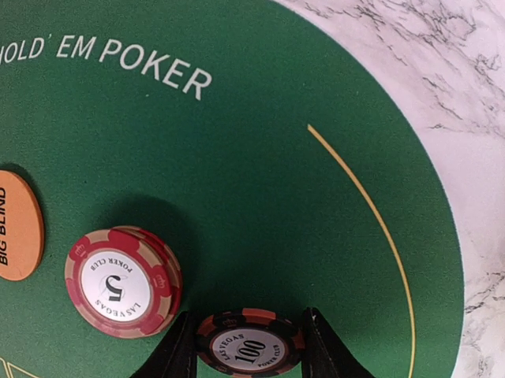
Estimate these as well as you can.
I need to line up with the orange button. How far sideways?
0.094 m to the left.
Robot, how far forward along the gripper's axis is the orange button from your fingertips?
0.009 m.
